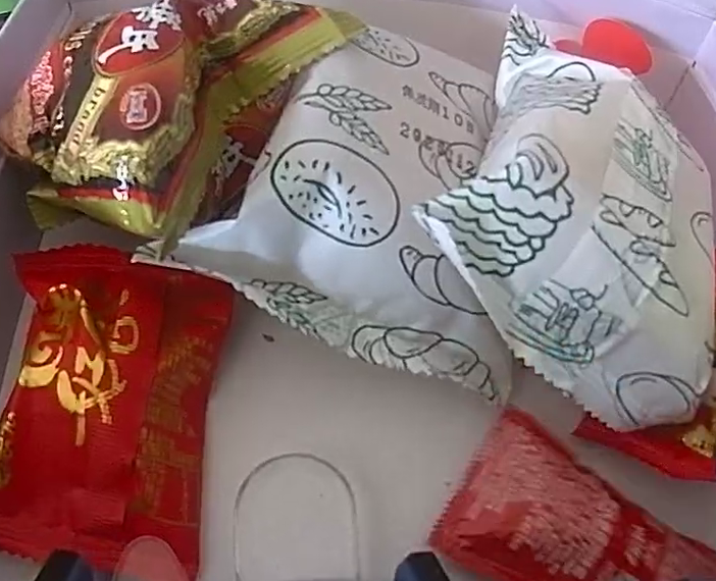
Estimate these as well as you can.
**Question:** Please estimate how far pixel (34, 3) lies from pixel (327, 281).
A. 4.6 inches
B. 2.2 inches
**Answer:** A

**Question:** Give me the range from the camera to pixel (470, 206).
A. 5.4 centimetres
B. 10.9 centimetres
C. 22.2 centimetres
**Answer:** B

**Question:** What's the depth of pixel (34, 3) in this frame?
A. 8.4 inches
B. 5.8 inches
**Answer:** B

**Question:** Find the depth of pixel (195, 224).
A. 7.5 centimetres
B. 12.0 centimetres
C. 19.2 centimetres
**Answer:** B

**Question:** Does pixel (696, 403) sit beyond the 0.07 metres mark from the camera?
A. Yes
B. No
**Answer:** A

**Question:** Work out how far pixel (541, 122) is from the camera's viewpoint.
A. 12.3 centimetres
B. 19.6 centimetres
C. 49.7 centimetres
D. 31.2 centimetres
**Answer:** A

